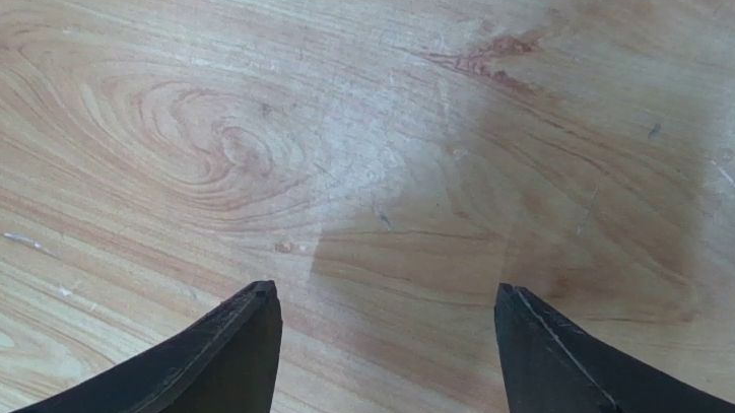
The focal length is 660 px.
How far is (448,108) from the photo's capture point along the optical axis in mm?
145

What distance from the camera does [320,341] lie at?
17.0 centimetres

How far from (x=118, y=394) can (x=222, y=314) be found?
3.9 cm

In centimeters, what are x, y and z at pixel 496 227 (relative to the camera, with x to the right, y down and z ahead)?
(2.9, 0.5, 14.8)

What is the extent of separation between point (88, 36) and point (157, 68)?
0.021 m

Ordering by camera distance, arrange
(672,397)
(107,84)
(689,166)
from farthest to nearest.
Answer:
1. (107,84)
2. (689,166)
3. (672,397)

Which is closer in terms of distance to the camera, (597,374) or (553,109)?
(597,374)

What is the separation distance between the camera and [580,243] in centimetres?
14.2

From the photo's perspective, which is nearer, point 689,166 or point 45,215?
point 689,166

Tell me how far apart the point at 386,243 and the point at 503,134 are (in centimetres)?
3.8

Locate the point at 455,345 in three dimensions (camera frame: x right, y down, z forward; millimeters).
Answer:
(21, 34, 157)

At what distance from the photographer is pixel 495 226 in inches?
5.81

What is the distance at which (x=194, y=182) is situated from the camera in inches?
6.72

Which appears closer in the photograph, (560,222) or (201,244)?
(560,222)

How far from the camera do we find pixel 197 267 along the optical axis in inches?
6.96

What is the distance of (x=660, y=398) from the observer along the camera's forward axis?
0.081 m

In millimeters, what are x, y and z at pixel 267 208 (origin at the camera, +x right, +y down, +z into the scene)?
(-25, 1, 166)

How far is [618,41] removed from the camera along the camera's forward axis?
0.429 ft

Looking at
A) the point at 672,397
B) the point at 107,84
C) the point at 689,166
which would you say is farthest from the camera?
the point at 107,84

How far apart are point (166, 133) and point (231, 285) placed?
43 mm

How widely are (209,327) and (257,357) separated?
1.4 centimetres

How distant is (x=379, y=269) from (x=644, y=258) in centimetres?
6.1

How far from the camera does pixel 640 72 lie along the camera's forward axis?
0.131m
